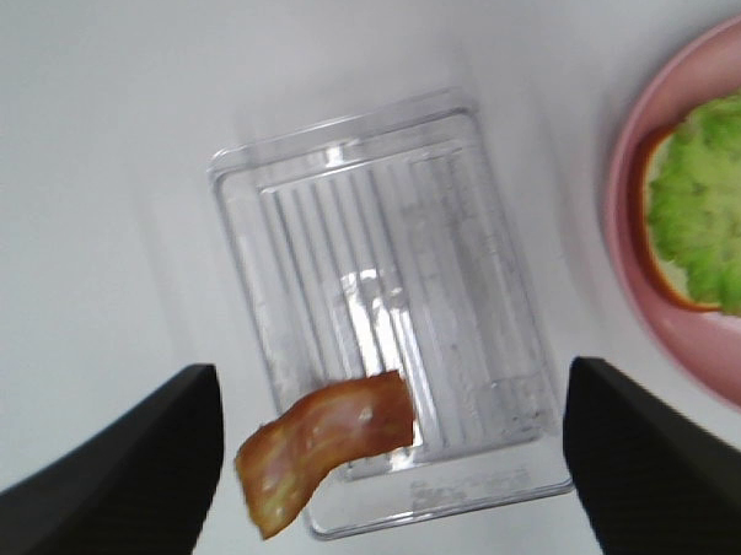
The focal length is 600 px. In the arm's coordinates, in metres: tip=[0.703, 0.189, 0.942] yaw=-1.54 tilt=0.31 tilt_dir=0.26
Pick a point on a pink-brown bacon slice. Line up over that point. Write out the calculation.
Pink-brown bacon slice: pixel (353, 419)
Spot straight below the gripper: (411, 279)
Offset right in the picture ≈ -0.029 m
Offset up in the picture ≈ -0.076 m
Picture right, in the arm's axes = (cos(yaw), sin(yaw)) = (cos(-1.54), sin(-1.54)) = (0.031, -1.000)
Picture up, in the arm's axes = (-sin(yaw), cos(yaw)) = (1.000, 0.031)
Move = offset right * picture right + offset up * picture up = -0.029 * (0.031, -1.000) + (-0.076) * (1.000, 0.031) = (-0.077, 0.027) m
Goal = tip + move = (0.703, 0.189) + (-0.077, 0.027) = (0.626, 0.216) m
Distance to move = sqrt((-0.077)^2 + 0.027^2) = 0.082 m
Lined up before the move (within 0.02 m)? 0.082 >= 0.02, so no
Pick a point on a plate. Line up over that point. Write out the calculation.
Plate: pixel (735, 354)
Spot straight below the gripper: (411, 279)
Offset right in the picture ≈ 0.168 m
Offset up in the picture ≈ -0.033 m
Picture right, in the arm's axes = (cos(yaw), sin(yaw)) = (cos(-1.54), sin(-1.54)) = (0.031, -1.000)
Picture up, in the arm's axes = (-sin(yaw), cos(yaw)) = (1.000, 0.031)
Move = offset right * picture right + offset up * picture up = 0.168 * (0.031, -1.000) + (-0.033) * (1.000, 0.031) = (-0.028, -0.169) m
Goal = tip + move = (0.703, 0.189) + (-0.028, -0.169) = (0.675, 0.020) m
Distance to move = sqrt((-0.028)^2 + (-0.169)^2) = 0.171 m
Lined up before the move (within 0.02 m)? 0.171 >= 0.02, so no
